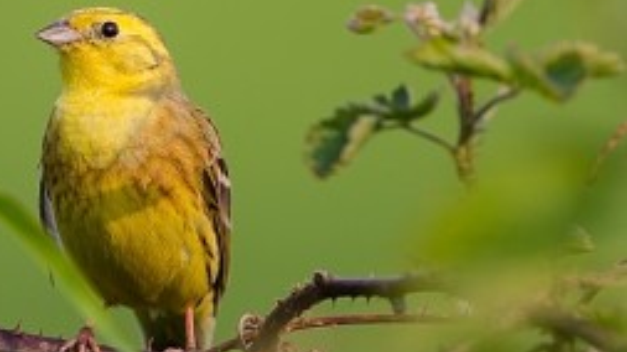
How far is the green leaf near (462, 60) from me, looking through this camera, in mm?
I'd estimate 1206 mm.
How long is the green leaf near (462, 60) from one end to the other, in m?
0.036 m.
